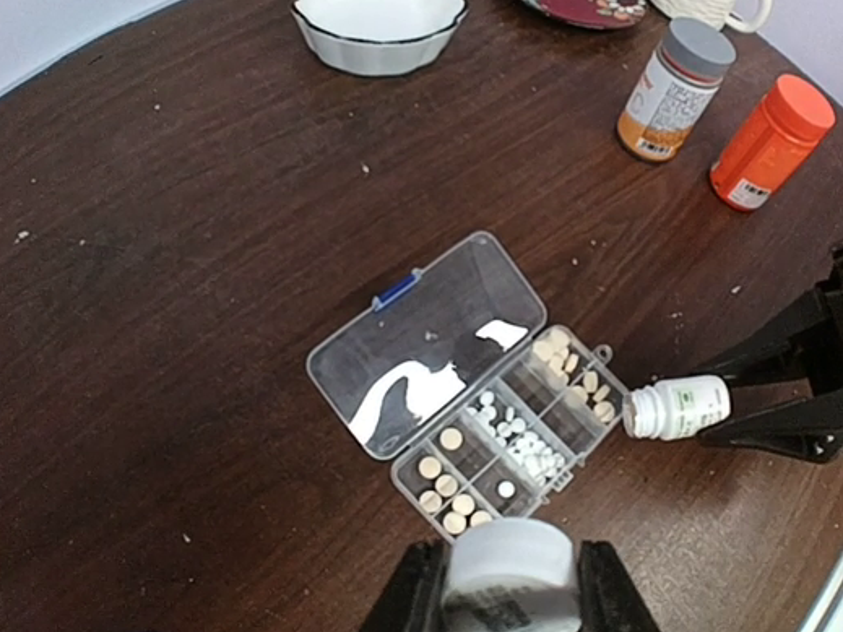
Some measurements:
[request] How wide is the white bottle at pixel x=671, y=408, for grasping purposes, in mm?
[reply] 28 mm.
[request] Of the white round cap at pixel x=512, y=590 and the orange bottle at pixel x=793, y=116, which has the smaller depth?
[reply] The white round cap.
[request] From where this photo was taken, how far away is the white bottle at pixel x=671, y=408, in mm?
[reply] 241 mm.
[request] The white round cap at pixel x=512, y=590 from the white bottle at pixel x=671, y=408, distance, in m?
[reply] 0.181 m.
